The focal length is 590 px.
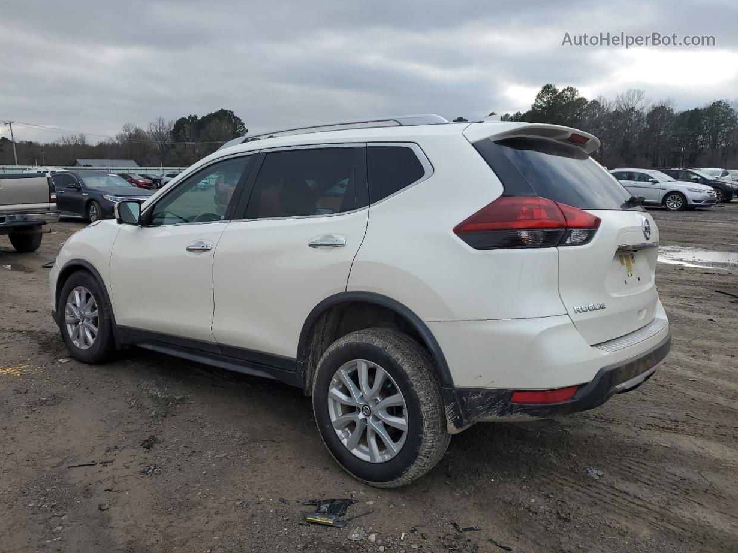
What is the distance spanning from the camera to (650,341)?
306cm

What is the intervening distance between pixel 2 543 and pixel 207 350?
1.57 metres

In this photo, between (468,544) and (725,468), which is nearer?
(468,544)

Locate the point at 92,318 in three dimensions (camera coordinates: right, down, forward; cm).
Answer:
(-225, 34, 477)

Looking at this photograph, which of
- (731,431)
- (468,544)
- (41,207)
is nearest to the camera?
(468,544)

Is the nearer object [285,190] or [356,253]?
[356,253]

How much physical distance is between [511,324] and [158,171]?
5974 centimetres

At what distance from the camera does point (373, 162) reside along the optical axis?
319cm

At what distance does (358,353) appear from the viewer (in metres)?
2.96

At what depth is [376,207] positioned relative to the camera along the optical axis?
3.05m

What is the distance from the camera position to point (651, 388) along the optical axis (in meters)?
4.43

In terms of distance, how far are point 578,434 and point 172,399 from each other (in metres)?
2.80

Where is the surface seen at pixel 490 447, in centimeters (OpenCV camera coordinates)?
(74, 103, 353)

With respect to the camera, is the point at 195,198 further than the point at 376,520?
Yes

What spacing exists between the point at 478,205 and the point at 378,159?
0.73 metres

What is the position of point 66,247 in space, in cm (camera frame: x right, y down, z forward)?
(-255, -25, 495)

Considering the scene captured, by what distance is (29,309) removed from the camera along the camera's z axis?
273 inches

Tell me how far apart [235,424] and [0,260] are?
9239 mm

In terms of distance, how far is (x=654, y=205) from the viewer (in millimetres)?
23462

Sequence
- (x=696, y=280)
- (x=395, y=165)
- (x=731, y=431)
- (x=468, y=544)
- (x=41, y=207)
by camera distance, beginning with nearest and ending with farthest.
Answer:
1. (x=468, y=544)
2. (x=395, y=165)
3. (x=731, y=431)
4. (x=696, y=280)
5. (x=41, y=207)

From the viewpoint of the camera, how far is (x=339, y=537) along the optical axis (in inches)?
105

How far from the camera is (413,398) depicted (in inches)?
109

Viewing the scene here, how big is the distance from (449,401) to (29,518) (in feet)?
6.75
